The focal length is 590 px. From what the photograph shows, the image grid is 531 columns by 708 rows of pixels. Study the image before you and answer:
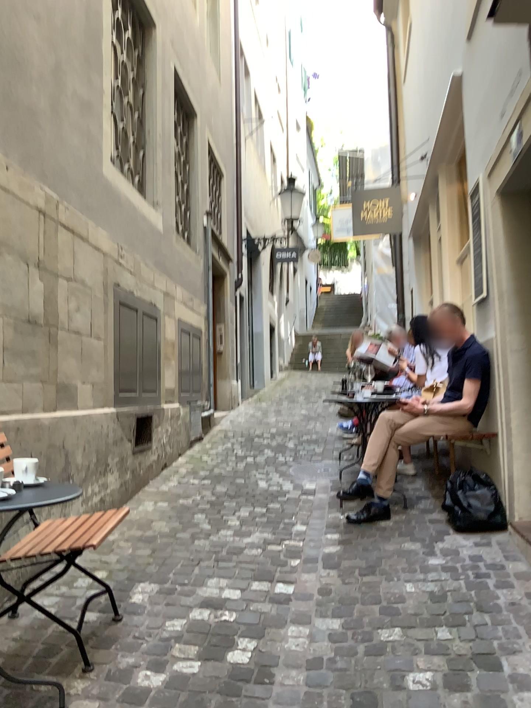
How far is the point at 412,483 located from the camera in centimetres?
446

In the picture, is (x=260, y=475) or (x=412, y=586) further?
(x=260, y=475)

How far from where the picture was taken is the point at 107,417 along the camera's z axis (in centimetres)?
397

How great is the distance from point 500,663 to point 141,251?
385 cm

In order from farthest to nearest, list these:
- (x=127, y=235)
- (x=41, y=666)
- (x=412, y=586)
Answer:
1. (x=127, y=235)
2. (x=412, y=586)
3. (x=41, y=666)

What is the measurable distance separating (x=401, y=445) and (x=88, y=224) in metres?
2.42

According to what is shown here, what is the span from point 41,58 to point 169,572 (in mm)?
2805

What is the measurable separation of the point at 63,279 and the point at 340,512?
2.26 m

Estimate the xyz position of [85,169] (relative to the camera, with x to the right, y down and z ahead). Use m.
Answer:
(-1.16, -1.17, 3.78)

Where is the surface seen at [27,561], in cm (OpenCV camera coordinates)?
(-88, 77, 218)

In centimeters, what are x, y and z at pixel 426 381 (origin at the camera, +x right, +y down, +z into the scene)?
(128, 24, 476)

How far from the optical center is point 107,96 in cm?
418

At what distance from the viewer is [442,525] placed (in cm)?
351

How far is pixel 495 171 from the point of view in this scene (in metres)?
3.36

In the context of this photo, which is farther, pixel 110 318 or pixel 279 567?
pixel 110 318

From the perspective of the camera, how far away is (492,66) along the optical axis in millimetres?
3373

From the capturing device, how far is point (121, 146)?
457 centimetres

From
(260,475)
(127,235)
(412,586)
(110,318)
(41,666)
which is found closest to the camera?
(41,666)

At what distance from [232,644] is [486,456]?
2.19m

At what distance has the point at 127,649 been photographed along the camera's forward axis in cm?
228

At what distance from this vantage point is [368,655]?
87.1 inches

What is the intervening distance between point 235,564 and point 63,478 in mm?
1074

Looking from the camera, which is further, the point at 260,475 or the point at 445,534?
the point at 260,475
